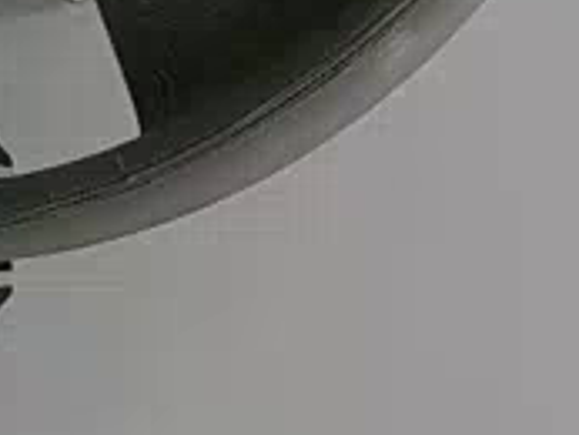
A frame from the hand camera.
Guess how far the wheel at column 242, row 152 is from the lens. Answer in centimetres. Leave out the unit.

11.6

In this picture, how far from the camera is the spot at column 266, row 259 in centimetres? Leave out the unit.

35.1

Where along the depth axis is the spot at column 31, row 319, counting from the camera in centimetres? Leave out the unit.

34.7

